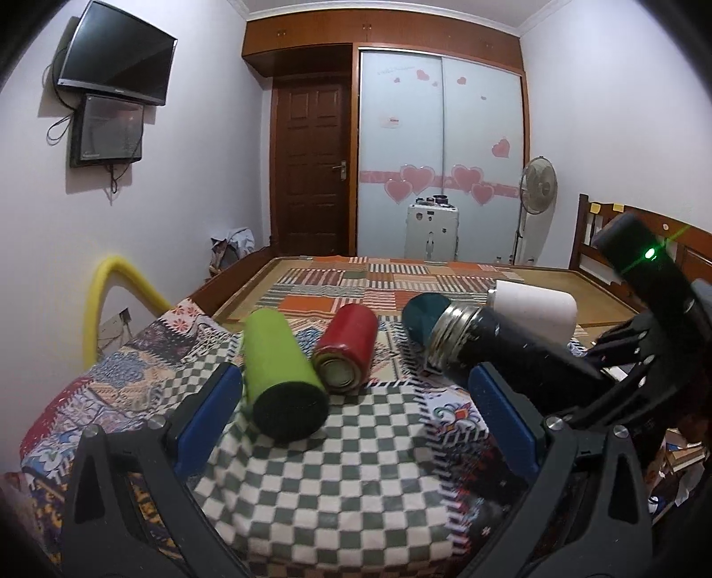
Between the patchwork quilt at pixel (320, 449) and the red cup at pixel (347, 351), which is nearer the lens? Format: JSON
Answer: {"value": "patchwork quilt"}
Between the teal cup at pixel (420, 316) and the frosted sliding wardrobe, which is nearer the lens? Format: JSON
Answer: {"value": "teal cup"}
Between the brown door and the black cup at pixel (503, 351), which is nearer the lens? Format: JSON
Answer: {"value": "black cup"}
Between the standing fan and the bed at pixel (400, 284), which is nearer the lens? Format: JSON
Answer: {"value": "bed"}
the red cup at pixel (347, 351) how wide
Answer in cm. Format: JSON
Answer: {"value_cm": 6.0}
